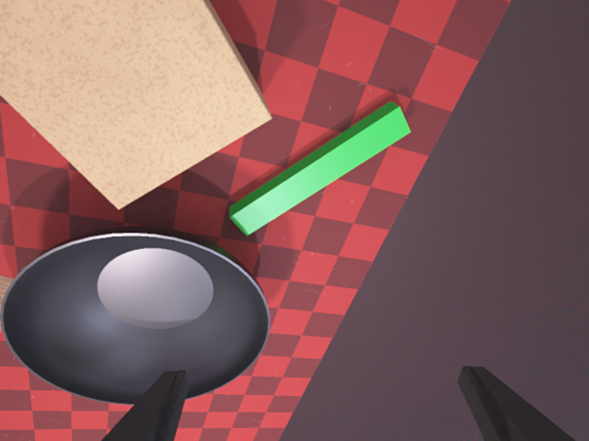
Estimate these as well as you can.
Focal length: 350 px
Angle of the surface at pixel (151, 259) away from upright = 90°
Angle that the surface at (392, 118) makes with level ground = 1°
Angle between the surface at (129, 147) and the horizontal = 0°
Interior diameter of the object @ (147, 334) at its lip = 23.9 centimetres
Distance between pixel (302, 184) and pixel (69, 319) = 28.8 centimetres
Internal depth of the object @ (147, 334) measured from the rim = 6.0 centimetres
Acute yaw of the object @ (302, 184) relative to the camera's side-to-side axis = 32°
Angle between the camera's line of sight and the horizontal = 56°
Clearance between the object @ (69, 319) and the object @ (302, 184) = 2.7 centimetres
